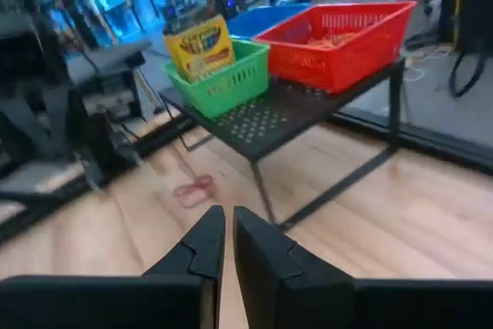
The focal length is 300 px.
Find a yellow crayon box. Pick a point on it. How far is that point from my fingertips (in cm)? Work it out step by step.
Where the fingertips would meet: at (232, 217), depth ≈ 10.9 cm
Yellow crayon box: at (201, 46), depth ≈ 39.6 cm
Forward = object depth − fingertip depth = 39.6 − 10.9 = 28.7 cm
Right of the fingertips ≈ -1.4 cm
Down from the fingertips ≈ -18.0 cm
Total distance = √(forward² + right² + down²) = √(28.7² + (-1.4)² + (-18.0)²) = 33.9 cm
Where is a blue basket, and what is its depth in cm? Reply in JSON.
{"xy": [262, 17], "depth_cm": 53.2}
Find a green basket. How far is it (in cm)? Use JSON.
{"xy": [237, 82], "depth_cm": 36.3}
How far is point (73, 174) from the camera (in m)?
0.729
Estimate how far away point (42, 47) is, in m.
0.251
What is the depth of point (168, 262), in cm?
6.4
